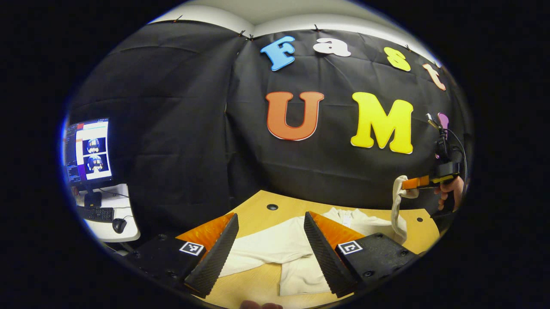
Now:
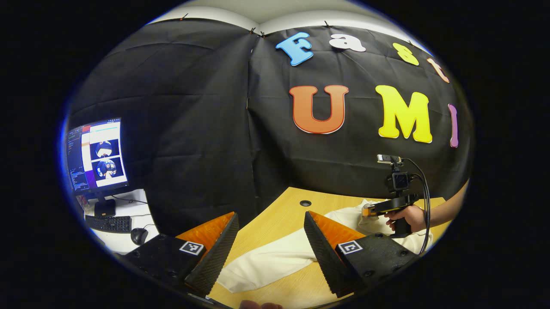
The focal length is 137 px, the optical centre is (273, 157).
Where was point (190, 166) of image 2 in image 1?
[169, 165]
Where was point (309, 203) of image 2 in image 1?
[276, 207]
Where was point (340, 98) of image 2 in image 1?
[315, 105]
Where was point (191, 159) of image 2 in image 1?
[170, 158]
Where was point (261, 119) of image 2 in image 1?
[237, 123]
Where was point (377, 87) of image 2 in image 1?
[354, 94]
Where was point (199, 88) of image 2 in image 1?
[181, 91]
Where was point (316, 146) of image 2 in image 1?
[286, 152]
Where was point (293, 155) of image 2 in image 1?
[264, 159]
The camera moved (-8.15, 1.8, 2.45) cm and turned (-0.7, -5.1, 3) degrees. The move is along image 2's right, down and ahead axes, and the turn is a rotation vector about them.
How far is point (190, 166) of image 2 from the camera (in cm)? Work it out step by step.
Match in image 1: (169, 165)
Lens distortion: too large to triangulate
Depth by eye ≈ 58.8 cm
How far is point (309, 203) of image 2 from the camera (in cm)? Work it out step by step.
Match in image 1: (276, 207)
Lens distortion: too large to triangulate
Depth by eye ≈ 52.0 cm
